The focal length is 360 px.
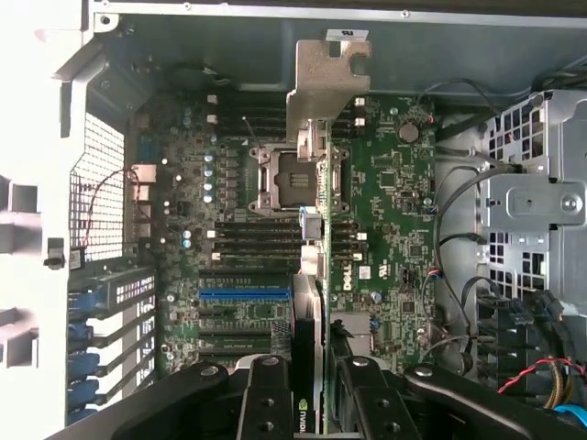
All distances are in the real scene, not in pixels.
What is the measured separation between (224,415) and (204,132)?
318 mm

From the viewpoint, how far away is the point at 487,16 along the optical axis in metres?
0.232

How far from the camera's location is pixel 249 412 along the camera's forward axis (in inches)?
3.06

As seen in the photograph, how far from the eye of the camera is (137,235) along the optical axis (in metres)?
0.350

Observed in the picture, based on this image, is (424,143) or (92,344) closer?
(92,344)

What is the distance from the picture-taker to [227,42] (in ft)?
0.892

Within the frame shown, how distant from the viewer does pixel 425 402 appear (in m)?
0.093

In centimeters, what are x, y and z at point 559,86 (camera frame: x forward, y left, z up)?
(31.8, -23.7, 12.3)

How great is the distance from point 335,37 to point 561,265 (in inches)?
10.39

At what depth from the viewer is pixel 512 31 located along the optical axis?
0.798ft

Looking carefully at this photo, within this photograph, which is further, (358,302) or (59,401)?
(358,302)

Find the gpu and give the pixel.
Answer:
[324,274]

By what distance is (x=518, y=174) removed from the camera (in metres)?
0.300

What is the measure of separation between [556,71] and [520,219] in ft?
0.455

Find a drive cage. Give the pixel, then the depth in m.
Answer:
(542, 212), 0.300 m

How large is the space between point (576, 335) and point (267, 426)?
1.078 feet

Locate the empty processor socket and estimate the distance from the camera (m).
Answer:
(280, 179), 0.369 m

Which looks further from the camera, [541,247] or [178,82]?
[178,82]

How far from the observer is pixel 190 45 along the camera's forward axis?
27.7 centimetres

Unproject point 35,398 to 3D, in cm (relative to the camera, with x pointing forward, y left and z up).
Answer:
(37.6, 27.1, -18.3)
